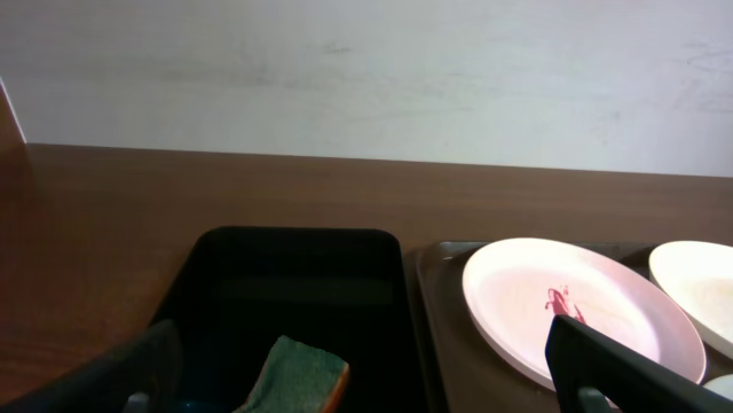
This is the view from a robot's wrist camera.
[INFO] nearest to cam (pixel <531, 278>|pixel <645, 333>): pixel <645, 333>
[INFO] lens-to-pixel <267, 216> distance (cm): 46.0
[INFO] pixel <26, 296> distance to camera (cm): 32.4
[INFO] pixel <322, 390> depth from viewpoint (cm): 23.6
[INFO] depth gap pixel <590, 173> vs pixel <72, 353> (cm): 35.2
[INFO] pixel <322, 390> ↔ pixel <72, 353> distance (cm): 19.8
